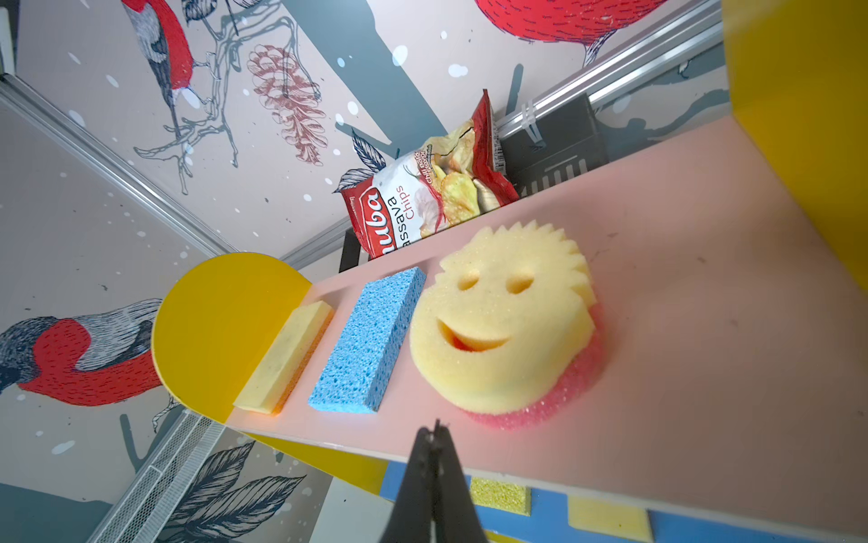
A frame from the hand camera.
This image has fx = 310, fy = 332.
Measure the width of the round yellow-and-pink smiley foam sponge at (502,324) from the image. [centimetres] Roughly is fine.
About 9 centimeters

